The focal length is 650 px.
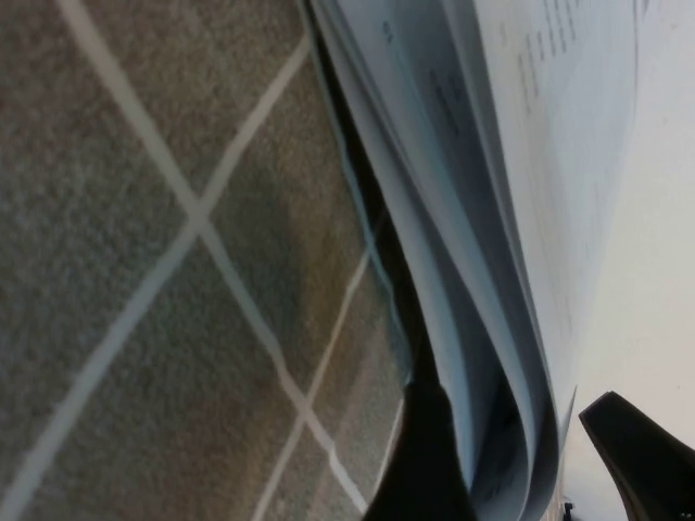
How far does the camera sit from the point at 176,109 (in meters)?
0.08

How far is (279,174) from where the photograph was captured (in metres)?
0.10

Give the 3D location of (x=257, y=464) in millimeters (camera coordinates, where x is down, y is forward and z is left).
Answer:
(31, 106, 14)

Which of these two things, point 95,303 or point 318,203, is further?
point 318,203

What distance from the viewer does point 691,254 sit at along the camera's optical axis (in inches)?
19.68

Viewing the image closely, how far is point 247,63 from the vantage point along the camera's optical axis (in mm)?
94

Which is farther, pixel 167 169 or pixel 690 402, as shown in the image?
pixel 690 402

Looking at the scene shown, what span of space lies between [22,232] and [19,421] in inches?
0.72

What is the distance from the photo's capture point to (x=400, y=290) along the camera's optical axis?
0.16 m

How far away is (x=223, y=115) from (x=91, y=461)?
47 millimetres

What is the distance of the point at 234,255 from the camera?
0.310 ft

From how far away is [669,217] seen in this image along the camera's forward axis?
48.2 cm

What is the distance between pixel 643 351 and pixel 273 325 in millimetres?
574

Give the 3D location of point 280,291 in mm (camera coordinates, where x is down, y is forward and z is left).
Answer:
(4, 108, 10)

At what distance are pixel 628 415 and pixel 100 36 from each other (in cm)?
34.6

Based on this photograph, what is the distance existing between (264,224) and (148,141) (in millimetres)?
28

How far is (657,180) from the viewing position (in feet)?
1.52

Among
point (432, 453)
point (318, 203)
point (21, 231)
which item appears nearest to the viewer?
point (21, 231)

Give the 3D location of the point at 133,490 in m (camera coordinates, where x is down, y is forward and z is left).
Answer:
(0.026, 0.079, 0.025)

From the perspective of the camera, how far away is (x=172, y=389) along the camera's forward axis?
0.276 feet

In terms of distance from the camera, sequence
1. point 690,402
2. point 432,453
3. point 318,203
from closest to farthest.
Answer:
point 432,453 < point 318,203 < point 690,402

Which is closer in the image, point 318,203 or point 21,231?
point 21,231
